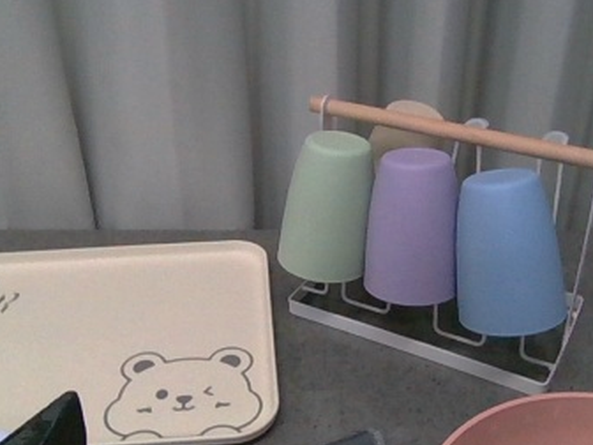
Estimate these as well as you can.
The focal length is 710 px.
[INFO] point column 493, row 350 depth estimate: 56.9 cm
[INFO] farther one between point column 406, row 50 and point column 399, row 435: Point column 406, row 50
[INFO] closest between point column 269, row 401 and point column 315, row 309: Point column 269, row 401
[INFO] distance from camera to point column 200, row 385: 54.6 cm
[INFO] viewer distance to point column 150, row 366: 56.7 cm
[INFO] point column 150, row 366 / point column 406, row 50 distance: 39.3 cm
